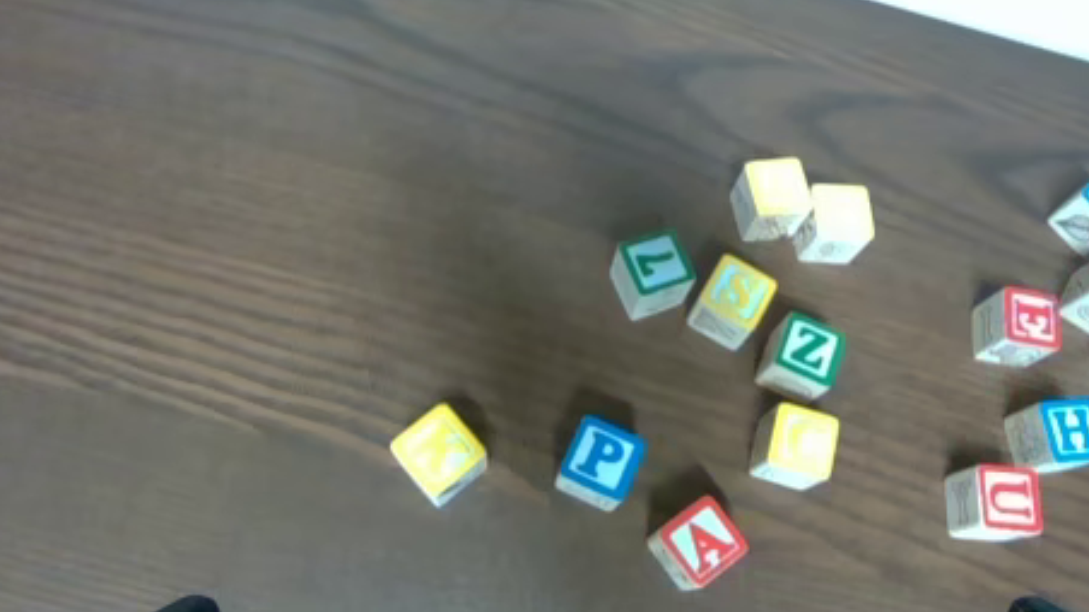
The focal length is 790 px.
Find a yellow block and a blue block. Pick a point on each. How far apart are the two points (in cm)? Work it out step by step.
Yellow block: at (437, 449), depth: about 33.6 cm
Blue block: at (608, 451), depth: about 34.5 cm
Offset across the image: about 7.3 cm
Depth offset = 34.5 - 33.6 = 0.9 cm
Straight-line distance = sqrt(offset across the image^2 + depth offset^2) = sqrt(7.3^2 + 0.9^2) = 7.4 cm
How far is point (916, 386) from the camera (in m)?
0.41
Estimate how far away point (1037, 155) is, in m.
0.47
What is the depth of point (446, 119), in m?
0.42
